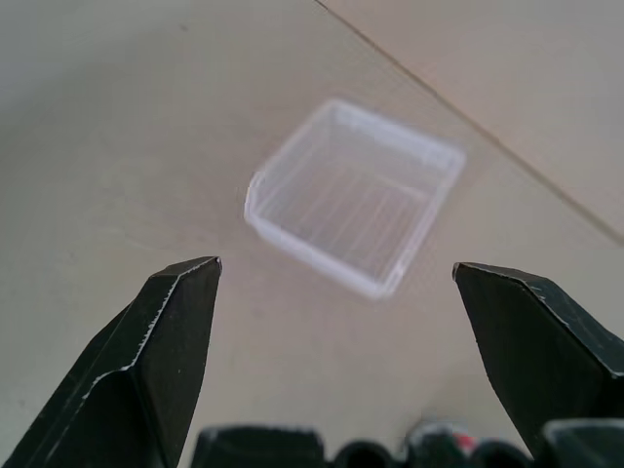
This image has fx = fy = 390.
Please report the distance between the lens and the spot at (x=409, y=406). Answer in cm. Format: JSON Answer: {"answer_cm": 20.1}
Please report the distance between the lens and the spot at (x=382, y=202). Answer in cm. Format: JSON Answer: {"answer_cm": 28.1}
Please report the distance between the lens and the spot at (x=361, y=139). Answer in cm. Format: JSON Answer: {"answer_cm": 27.8}
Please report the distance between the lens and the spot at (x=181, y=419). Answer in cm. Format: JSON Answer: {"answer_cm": 7.3}
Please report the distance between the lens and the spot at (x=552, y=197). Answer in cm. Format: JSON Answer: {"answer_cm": 29.4}
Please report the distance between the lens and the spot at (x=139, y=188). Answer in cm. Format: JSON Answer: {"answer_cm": 27.6}
